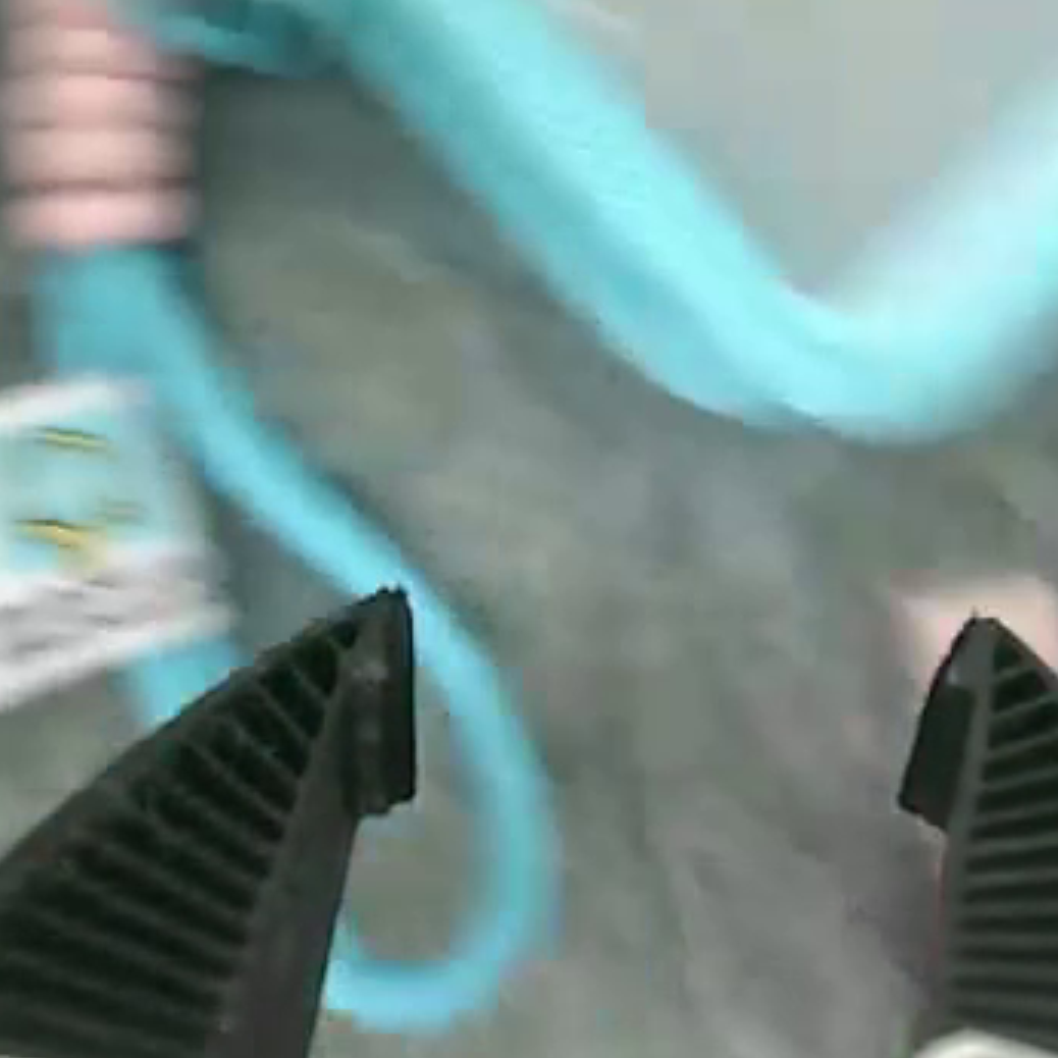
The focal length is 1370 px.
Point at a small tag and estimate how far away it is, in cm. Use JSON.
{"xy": [41, 506], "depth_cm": 14.8}
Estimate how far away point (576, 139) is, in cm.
13.5
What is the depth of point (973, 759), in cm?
10.7
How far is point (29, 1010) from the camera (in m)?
0.081
